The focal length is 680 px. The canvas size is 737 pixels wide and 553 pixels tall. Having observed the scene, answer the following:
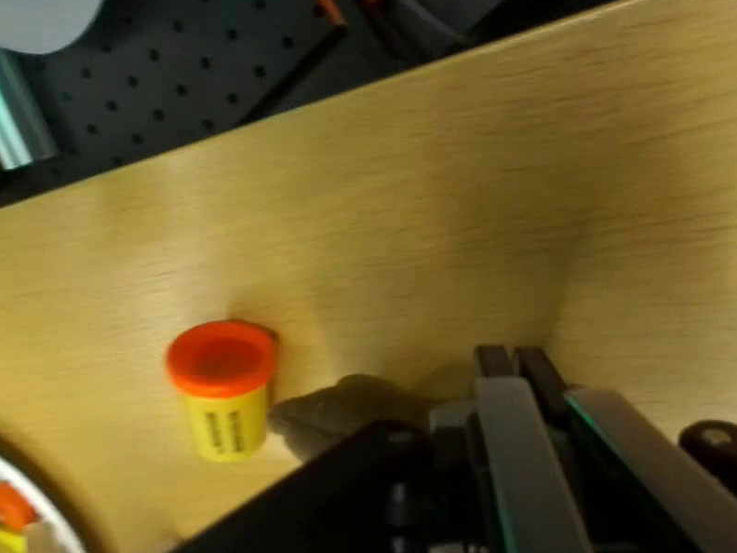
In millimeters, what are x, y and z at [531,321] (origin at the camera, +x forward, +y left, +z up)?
(275, -67, -18)

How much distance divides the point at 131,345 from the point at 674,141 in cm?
28.5

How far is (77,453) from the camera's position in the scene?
433 millimetres

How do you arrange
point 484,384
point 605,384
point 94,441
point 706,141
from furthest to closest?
point 94,441, point 605,384, point 706,141, point 484,384

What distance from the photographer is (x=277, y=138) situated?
287 millimetres

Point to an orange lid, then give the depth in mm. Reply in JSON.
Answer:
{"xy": [222, 369], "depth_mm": 303}

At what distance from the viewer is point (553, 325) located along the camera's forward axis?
0.272m

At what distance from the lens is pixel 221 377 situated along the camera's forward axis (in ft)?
0.979

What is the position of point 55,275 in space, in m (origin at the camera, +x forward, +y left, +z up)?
(0.374, 0.169, 0.001)

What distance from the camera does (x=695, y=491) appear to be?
0.095 meters

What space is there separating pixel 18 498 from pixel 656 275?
0.428m

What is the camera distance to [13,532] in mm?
470

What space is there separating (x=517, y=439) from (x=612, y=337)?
0.169 metres

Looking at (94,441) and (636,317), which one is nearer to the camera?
(636,317)

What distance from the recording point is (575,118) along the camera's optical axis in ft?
0.782

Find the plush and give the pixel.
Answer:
[349,410]

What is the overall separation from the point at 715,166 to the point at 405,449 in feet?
0.562

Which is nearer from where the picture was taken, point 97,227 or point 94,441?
point 97,227

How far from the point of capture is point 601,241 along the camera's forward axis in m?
0.252
